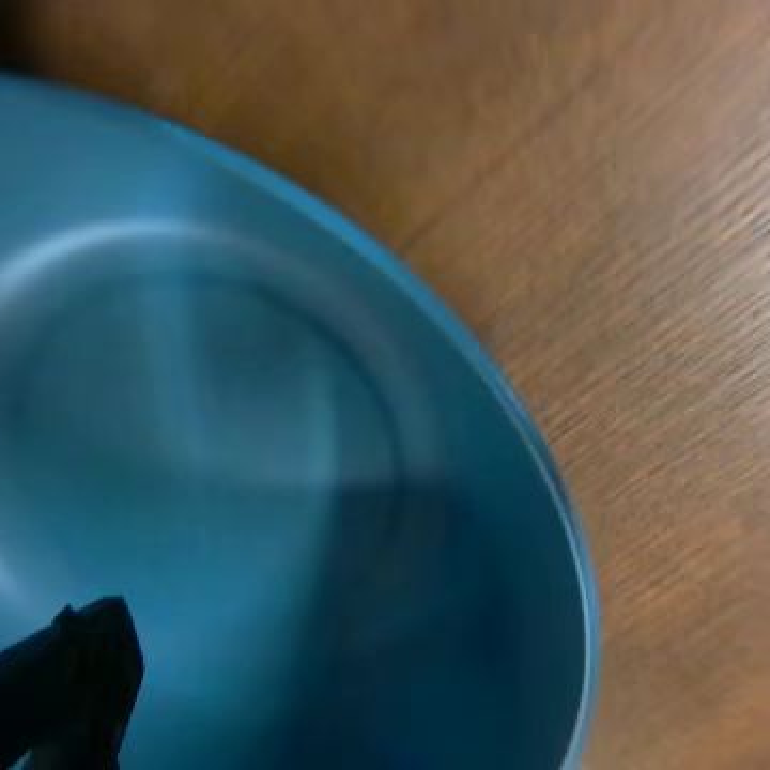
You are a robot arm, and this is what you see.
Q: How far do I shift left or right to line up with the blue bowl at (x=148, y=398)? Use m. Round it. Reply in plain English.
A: Relative to the jaws, the side-to-side position of the blue bowl is 0.08m to the left.
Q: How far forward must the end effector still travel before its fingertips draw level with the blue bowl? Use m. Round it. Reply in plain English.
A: Projected onto the approach axis, the distance from the fingertips to the blue bowl comes to 0.07m.
